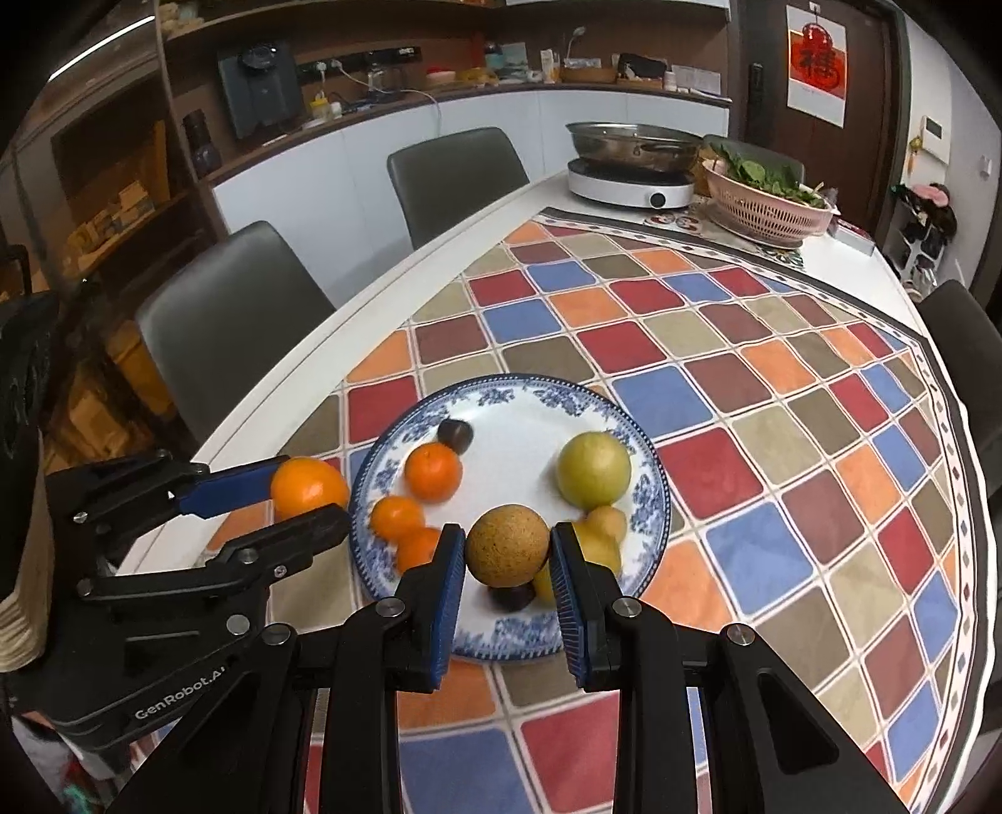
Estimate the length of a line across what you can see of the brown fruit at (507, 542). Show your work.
True size: about 2.7 cm
Edges: (504, 589), (511, 504)
Size in pixels = sqrt((511 - 504)^2 + (589 - 504)^2) = 85 px
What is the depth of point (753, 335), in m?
0.353
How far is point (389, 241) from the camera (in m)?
1.060
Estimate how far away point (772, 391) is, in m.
0.302
